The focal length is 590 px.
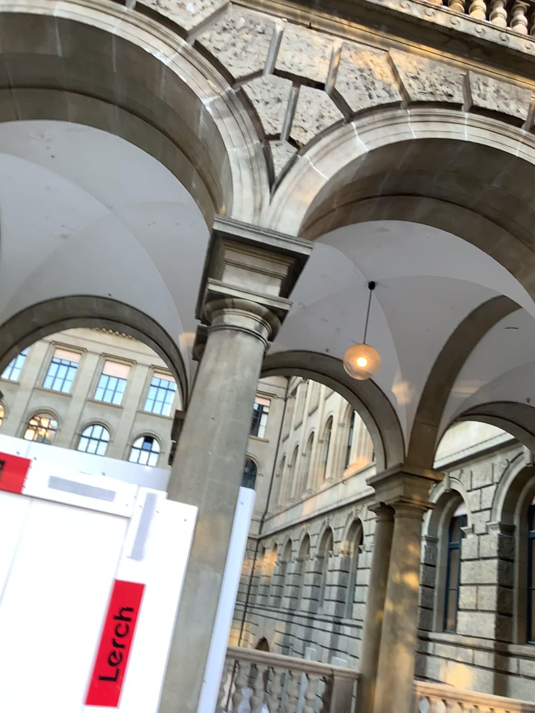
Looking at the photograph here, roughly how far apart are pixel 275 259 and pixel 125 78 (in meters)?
1.96

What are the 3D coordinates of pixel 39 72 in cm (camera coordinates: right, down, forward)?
(-170, -206, 443)

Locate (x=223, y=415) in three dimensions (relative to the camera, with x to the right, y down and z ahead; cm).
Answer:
(-23, 35, 319)

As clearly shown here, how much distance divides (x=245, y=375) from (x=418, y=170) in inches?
93.7

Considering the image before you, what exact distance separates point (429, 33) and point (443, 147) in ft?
3.12

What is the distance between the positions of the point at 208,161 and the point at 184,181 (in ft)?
1.37

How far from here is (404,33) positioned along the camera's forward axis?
4.50 m

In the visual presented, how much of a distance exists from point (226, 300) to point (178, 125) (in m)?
1.75

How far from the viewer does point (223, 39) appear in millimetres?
4109

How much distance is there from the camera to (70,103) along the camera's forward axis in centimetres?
473

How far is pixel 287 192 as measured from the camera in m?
3.83

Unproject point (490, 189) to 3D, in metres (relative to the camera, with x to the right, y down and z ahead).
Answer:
(1.75, -1.25, 4.63)

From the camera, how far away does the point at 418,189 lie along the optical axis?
4.82m

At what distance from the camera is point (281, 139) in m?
3.93

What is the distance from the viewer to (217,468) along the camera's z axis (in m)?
3.11

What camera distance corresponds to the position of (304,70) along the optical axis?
4.13 metres

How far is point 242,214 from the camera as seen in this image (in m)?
3.67
